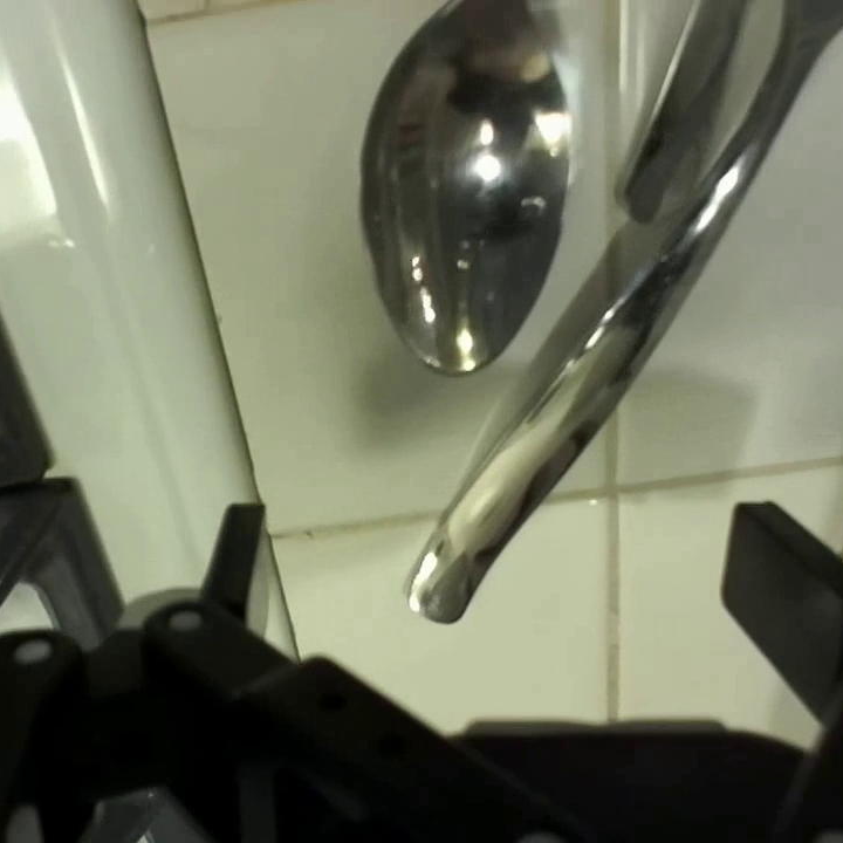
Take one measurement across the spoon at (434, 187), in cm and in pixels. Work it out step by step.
Real span ≈ 3.5 cm
Opposite edges: (361, 187), (567, 187)
Span in the image = 567 - 361 = 206 px
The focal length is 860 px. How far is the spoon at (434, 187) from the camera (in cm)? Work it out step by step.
Depth = focal length * real span / span in the image = 860 * 3.5 / 206 = 14.6 cm
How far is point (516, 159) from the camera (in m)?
0.137
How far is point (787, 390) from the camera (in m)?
0.183
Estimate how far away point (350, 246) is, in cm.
16.7
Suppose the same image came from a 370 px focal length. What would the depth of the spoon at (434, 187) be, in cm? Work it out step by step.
Depth = focal length * real span / span in the image = 370 * 3.5 / 206 = 6.3 cm
